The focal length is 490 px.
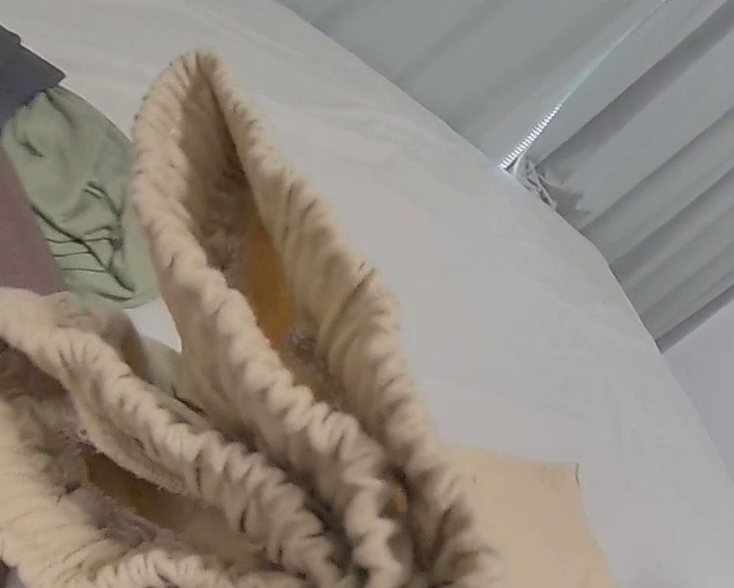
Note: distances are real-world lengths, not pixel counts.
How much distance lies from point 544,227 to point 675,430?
0.59 m

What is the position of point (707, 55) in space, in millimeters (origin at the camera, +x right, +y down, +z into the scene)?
(932, -710, 1133)

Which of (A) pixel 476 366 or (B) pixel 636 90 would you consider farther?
(B) pixel 636 90

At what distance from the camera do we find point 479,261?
2.102 feet

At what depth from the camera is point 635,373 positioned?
33.63 inches

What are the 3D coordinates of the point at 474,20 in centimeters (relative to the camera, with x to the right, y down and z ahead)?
(24.7, -67.5, 111.1)

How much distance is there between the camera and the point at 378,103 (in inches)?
35.07

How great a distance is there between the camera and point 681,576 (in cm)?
42.3

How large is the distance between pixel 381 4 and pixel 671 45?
794 millimetres

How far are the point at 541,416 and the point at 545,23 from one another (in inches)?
42.76

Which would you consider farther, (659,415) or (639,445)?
(659,415)

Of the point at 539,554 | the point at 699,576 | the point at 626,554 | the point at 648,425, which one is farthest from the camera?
the point at 648,425

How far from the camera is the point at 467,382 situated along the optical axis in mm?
404

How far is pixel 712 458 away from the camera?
35.60 inches

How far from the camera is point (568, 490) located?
0.37 meters

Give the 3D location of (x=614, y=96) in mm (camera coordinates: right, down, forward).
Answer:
(690, -587, 1264)

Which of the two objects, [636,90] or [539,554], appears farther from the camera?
[636,90]

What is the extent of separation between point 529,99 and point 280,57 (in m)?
0.82

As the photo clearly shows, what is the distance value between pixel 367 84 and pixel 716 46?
40.06 inches

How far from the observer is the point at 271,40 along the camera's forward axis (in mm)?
740

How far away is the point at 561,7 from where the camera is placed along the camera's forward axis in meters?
1.09

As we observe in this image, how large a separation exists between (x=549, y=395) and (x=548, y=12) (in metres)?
1.05

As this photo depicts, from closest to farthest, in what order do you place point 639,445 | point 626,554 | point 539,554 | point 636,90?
point 539,554, point 626,554, point 639,445, point 636,90
